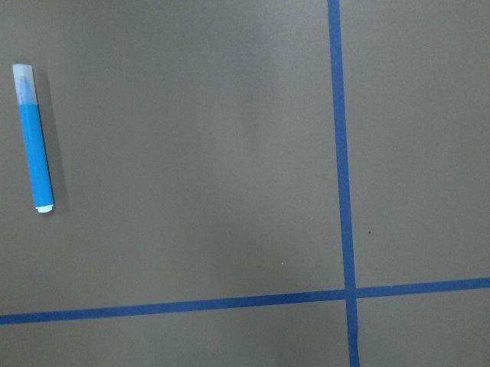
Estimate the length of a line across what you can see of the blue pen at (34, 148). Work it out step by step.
Actual span ≈ 13.3 cm
Edge pixels: (21, 64), (45, 212)
Apparent span = √((45 - 21)² + (212 - 64)²) = 150 px
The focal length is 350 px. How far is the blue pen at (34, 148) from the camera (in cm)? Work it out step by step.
Distance from the camera = focal length × actual span / apparent span = 350 × 13.3 / 150 = 31.0 cm
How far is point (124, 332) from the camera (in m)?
0.343
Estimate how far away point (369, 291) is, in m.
0.332
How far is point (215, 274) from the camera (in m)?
0.335
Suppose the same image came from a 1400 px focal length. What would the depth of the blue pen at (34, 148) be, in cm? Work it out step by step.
Distance from the camera = focal length × actual span / apparent span = 1400 × 13.3 / 150 = 124.1 cm
